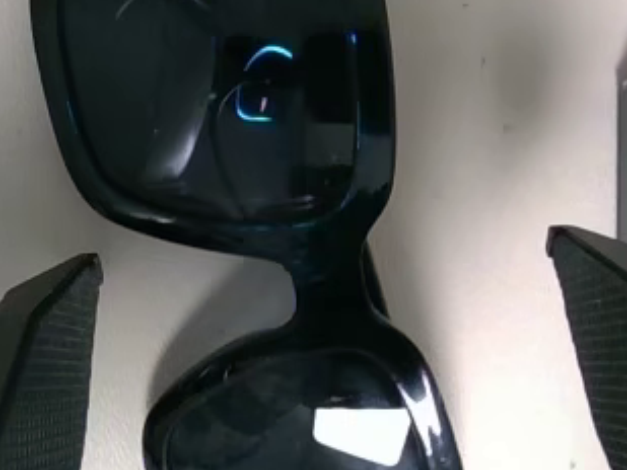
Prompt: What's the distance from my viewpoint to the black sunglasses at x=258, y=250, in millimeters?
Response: ~131 mm

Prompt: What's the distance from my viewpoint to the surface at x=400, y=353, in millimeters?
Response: ~133 mm

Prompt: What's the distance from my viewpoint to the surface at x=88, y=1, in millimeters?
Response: ~121 mm

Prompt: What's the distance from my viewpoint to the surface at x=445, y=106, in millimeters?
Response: ~143 mm

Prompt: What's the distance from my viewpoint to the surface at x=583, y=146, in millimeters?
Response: ~153 mm

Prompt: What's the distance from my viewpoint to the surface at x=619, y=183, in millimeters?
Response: ~157 mm

